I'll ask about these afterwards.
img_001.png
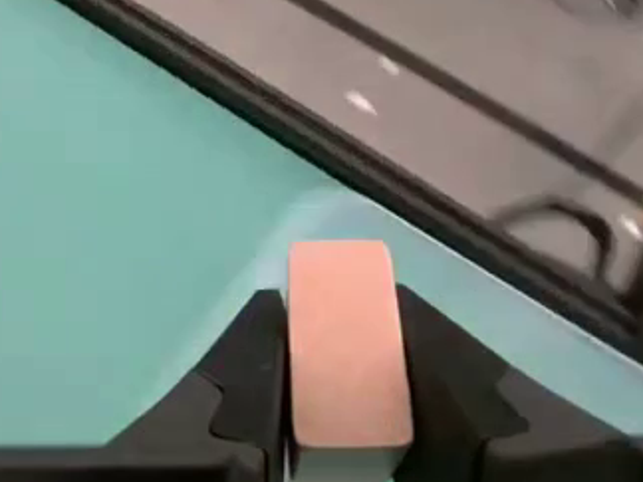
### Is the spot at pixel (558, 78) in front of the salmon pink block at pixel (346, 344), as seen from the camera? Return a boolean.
False

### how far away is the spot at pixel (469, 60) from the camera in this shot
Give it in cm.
185.2

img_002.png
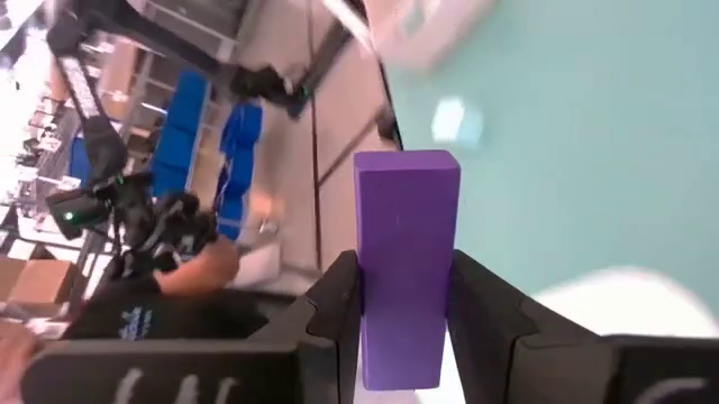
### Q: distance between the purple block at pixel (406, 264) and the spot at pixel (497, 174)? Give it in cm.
23.4

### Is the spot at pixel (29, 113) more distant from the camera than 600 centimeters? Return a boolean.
False

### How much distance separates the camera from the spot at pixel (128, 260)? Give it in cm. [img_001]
30.8

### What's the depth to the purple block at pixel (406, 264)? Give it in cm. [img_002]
8.9

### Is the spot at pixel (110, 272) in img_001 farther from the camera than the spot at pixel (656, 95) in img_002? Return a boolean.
True

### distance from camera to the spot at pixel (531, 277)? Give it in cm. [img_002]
25.0

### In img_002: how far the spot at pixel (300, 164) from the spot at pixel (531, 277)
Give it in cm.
299.1

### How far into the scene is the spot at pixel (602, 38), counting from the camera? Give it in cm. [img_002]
24.8

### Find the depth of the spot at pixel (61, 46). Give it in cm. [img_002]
53.2

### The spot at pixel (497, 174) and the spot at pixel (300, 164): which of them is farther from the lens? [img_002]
spot at pixel (300, 164)

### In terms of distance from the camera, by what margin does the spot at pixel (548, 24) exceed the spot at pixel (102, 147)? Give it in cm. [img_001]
170.7

